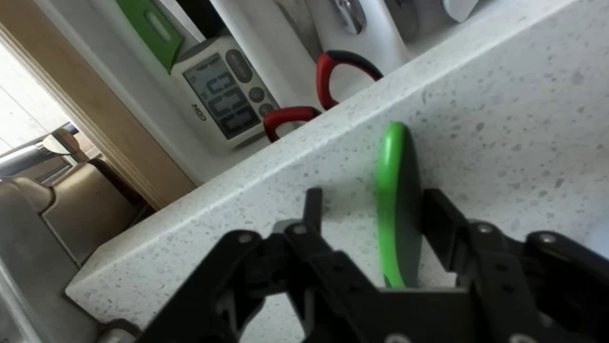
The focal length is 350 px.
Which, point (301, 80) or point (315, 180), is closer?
point (315, 180)

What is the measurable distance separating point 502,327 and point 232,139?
0.258 m

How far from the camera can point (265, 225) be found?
0.172 metres

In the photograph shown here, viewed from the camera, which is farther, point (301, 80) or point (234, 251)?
point (301, 80)

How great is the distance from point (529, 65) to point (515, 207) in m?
0.069

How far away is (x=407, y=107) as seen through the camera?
5.78 inches

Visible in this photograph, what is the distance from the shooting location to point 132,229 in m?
0.208

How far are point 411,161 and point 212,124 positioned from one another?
19.2 cm

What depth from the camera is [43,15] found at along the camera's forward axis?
0.226 m

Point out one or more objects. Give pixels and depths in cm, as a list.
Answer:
- pale speckled countertop (499, 119): 15.0 cm
- timer (224, 91): 28.2 cm

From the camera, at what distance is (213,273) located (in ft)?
0.327

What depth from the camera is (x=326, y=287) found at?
89mm

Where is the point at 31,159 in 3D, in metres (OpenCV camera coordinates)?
(-0.236, -0.012, 0.300)

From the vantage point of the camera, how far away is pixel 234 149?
0.306m

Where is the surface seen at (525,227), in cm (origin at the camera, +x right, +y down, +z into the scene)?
(11.0, 2.8, 17.6)

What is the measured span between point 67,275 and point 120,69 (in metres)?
0.147

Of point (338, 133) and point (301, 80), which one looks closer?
point (338, 133)

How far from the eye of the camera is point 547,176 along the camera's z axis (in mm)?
164
